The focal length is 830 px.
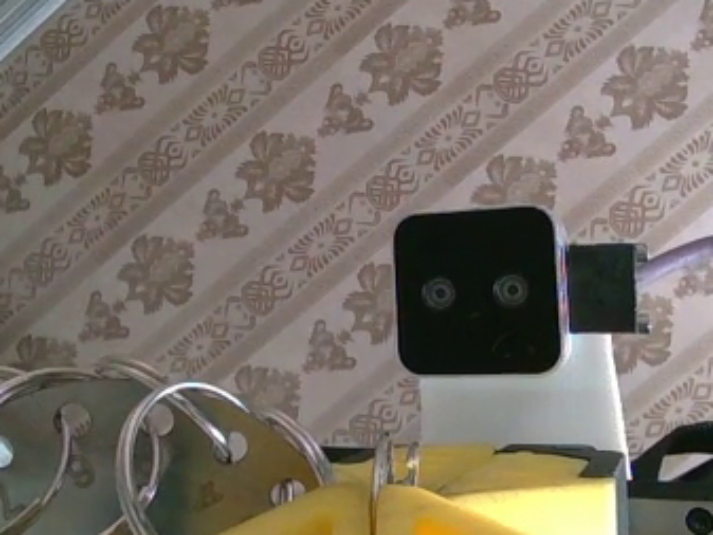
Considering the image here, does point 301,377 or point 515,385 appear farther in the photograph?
point 301,377

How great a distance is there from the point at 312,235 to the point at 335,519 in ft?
1.978

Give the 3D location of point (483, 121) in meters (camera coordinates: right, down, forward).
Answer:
(0.102, -0.118, 0.660)

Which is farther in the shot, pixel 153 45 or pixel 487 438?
pixel 153 45

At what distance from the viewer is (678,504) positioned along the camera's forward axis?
7.38 inches

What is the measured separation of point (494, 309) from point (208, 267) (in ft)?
1.694

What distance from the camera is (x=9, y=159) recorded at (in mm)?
711

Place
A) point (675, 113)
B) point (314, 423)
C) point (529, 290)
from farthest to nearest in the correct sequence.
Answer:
point (314, 423)
point (675, 113)
point (529, 290)

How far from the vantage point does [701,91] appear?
639 millimetres

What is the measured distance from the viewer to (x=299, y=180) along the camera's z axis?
681 mm

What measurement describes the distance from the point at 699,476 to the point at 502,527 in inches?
8.03

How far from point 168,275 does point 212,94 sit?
0.158m

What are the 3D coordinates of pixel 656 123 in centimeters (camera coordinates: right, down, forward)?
(23.7, -11.4, 64.4)

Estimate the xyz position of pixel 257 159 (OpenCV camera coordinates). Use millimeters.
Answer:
(-83, -90, 684)

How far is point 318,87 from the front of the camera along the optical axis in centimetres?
67.5

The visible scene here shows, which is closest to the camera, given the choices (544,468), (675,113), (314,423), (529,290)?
(544,468)

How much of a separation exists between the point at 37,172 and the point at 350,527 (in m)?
0.694

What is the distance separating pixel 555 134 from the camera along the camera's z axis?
2.146 feet

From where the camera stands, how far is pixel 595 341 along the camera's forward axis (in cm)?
20.1

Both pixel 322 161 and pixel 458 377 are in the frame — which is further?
pixel 322 161

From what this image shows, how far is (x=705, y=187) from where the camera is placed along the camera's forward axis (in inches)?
25.30

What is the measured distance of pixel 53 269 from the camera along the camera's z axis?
2.331 feet

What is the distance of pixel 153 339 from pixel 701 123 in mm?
480
